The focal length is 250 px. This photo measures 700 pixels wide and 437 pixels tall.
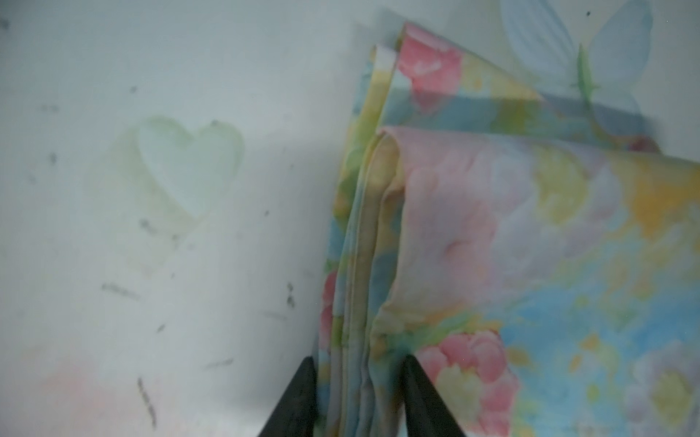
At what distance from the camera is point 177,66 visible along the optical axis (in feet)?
0.282

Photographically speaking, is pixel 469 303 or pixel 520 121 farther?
pixel 520 121

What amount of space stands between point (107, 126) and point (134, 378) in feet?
0.262

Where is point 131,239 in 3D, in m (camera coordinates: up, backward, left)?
(-0.004, -0.083, 0.076)

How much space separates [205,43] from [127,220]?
2.51 inches

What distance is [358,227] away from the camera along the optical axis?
0.096 metres

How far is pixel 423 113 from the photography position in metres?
0.109

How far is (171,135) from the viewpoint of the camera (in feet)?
0.281

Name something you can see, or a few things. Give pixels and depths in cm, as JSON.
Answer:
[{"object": "stacked folds", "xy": [364, 302], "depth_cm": 9.7}]

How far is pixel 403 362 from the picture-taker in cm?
8.8

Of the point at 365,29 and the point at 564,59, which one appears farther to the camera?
the point at 564,59

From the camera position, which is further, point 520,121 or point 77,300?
point 520,121

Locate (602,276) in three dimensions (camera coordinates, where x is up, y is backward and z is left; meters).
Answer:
(-0.020, -0.108, -0.109)

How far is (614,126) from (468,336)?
0.465 ft

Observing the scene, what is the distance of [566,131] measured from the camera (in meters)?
0.128

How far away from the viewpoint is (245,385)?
9.2 centimetres

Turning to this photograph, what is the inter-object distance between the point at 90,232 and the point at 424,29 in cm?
14.4

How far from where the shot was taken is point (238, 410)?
0.302 ft
